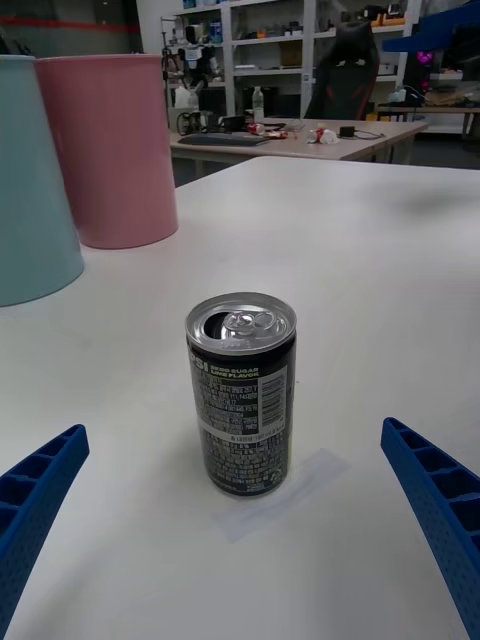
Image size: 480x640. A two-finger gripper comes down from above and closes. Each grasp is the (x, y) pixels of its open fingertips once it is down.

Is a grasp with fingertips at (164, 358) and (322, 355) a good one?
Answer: Yes

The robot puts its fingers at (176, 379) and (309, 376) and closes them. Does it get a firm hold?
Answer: Yes

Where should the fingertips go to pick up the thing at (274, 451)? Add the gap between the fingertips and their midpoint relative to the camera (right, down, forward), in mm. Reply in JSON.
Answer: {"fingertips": [[170, 372], [315, 365]], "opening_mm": 74, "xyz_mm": [2, 24, 200]}

